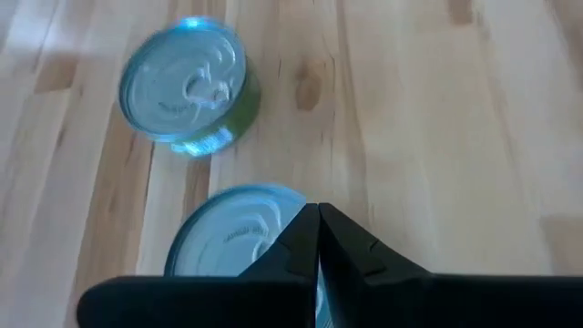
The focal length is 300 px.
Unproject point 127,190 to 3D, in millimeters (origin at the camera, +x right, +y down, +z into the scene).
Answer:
(-113, 17, 200)

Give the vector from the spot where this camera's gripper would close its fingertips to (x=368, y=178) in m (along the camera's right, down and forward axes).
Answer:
(0.034, -0.012, 0.063)

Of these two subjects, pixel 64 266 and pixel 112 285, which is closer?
pixel 112 285

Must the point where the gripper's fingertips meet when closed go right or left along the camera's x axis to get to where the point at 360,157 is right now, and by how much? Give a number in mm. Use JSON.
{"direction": "right", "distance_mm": 30}

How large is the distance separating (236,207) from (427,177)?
0.107 metres

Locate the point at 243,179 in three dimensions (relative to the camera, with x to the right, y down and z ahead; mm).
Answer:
(-31, 8, 187)

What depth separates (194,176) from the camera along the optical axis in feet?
0.637

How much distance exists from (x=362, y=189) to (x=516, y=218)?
0.080m

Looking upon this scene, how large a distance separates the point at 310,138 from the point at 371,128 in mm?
38

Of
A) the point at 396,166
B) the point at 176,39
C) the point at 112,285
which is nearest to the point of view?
the point at 112,285

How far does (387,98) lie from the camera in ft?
0.611

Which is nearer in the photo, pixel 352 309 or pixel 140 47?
pixel 352 309

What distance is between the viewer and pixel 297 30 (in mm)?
217

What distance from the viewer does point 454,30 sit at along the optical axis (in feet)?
0.633

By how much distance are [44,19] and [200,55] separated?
0.696ft

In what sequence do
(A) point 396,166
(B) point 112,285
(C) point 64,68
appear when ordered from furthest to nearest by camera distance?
(C) point 64,68 > (A) point 396,166 > (B) point 112,285

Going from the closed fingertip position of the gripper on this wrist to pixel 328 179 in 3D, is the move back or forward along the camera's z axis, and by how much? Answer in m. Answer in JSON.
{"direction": "forward", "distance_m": 0.067}

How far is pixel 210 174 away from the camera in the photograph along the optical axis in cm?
19.2

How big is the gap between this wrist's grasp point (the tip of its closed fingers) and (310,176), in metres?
0.071

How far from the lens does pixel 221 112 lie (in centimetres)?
16.9

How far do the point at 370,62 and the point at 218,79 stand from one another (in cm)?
10.0

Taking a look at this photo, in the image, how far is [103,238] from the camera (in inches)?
7.56

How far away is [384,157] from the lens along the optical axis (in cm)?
17.4

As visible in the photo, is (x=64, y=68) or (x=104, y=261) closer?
(x=104, y=261)

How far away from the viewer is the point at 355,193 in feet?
0.561

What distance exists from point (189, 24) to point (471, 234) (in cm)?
21.0

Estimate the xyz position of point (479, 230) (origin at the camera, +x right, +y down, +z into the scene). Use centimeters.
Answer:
(9.7, 3.4, 15.2)
